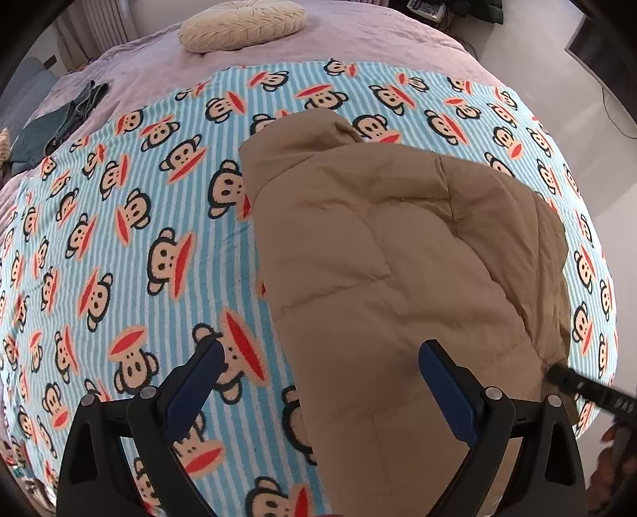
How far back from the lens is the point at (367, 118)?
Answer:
305 mm
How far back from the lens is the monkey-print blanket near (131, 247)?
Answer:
220 mm
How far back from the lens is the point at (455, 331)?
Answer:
135 mm
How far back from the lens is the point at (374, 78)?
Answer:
356 mm
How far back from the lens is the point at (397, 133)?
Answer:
295 mm
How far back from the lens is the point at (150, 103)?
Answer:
322 mm
